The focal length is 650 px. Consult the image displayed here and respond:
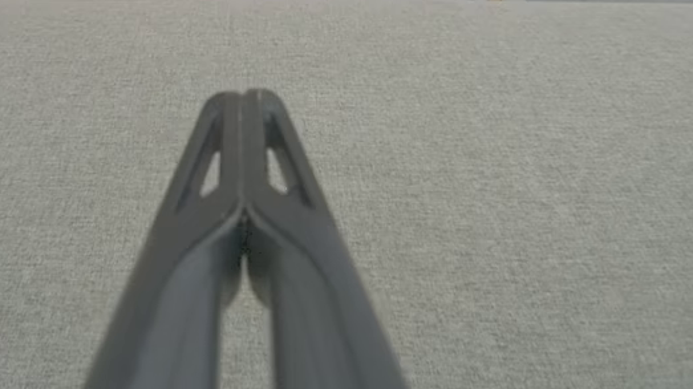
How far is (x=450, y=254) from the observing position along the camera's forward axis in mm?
287

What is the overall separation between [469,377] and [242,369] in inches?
3.10

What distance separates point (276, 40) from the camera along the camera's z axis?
0.39m

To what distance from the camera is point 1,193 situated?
27.7 centimetres

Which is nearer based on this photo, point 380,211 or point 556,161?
point 380,211

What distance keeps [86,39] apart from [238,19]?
100 millimetres

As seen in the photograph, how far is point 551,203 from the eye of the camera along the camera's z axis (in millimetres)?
314

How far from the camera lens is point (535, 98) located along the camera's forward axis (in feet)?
1.22

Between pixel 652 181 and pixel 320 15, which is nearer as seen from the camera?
pixel 652 181

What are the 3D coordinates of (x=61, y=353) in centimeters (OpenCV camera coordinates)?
(-10.2, 5.8, 23.2)

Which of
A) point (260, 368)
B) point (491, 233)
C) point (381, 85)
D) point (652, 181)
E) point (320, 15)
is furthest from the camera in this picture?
point (320, 15)

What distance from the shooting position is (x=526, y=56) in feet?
1.33

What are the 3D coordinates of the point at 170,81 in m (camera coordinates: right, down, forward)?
(-0.097, -0.062, 0.349)

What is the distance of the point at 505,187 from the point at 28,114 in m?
0.24

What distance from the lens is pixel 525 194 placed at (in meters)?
0.32

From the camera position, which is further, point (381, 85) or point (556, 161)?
point (381, 85)

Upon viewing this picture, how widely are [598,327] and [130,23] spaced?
30.5 centimetres

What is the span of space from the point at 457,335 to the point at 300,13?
0.802 ft

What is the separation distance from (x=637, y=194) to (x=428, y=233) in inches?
4.04

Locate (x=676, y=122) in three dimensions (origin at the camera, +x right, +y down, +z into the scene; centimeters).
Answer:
(17.0, -4.0, 37.0)

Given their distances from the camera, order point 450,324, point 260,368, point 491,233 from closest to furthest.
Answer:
point 260,368
point 450,324
point 491,233

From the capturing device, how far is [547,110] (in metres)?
0.36

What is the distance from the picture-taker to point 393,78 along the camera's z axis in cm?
37.2
